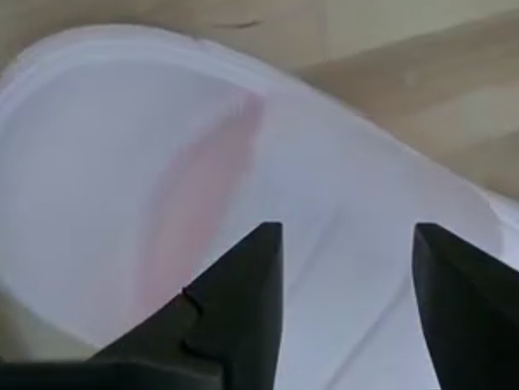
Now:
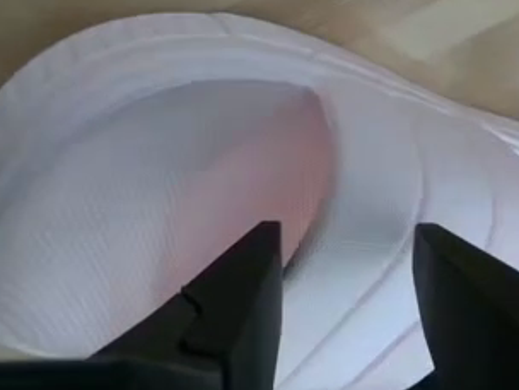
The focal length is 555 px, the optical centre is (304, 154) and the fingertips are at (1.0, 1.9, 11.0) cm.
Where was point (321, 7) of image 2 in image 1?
[349, 87]
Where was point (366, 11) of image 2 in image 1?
[390, 96]
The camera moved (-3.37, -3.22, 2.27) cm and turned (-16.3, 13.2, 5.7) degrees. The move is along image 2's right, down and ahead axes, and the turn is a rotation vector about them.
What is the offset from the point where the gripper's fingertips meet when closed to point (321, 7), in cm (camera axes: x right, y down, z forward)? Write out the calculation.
Same point in image 1: (349, 87)
Lens distortion: small
Without the rotation = (349, 87) rotated by (16.3, -13.2, -5.7) degrees = (202, -84)
Disparity in x = 202 - 321 = -119 px
Pixels from centre = 202 - 304 = -102 px
Depth = (focal length · move right - pixels from centre · move ahead) / disparity = (555 · (-3.37) - (-102) · 2.27) / (-119) = (-1870.35 - (-231.54)) / (-119) = -1638.81 / (-119) = 13.8 cm
Right of the camera = (x - centre x) · depth / focal length = (321 - 304) · 13.8 / 555 = 0.4 cm
Down from the camera = (y - centre y) · depth / focal length = (7 - 154) · 13.8 / 555 = -3.7 cm
Offset = (right, down, depth) - fingertips = (0.4, -3.7, 13.8) - (1.0, 1.9, 11.0) = (-0.6, -5.6, 2.8) cm
Between the fingers? no
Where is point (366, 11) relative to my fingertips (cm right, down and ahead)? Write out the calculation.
Same point in image 1: (390, 96)
Lens distortion: small
Without the rotation = (390, 96) rotated by (16.3, -13.2, -5.7) degrees = (247, -75)
Disparity in x = 247 - 366 = -119 px
Pixels from centre = 247 - 304 = -57 px
Depth = (focal length · move right - pixels from centre · move ahead) / disparity = (555 · (-3.37) - (-57) · 2.27) / (-119) = (-1870.35 - (-129.39)) / (-119) = -1740.96 / (-119) = 14.6 cm
Right of the camera = (x - centre x) · depth / focal length = (366 - 304) · 14.6 / 555 = 1.6 cm
Down from the camera = (y - centre y) · depth / focal length = (11 - 154) · 14.6 / 555 = -3.8 cm
Offset = (right, down, depth) - fingertips = (1.6, -3.8, 14.6) - (1.0, 1.9, 11.0) = (0.6, -5.7, 3.6) cm
Between the fingers? no
